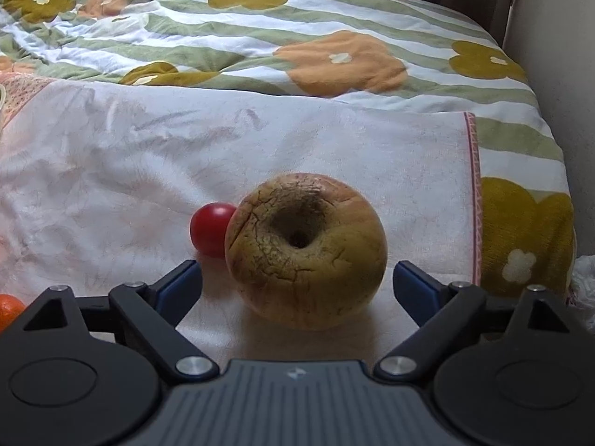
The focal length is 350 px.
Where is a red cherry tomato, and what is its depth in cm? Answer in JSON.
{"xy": [209, 227], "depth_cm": 18.2}
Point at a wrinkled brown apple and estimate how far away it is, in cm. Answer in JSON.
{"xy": [304, 250], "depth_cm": 13.5}
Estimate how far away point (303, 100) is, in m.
0.300
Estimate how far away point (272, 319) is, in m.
0.139
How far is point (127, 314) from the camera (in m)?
0.071
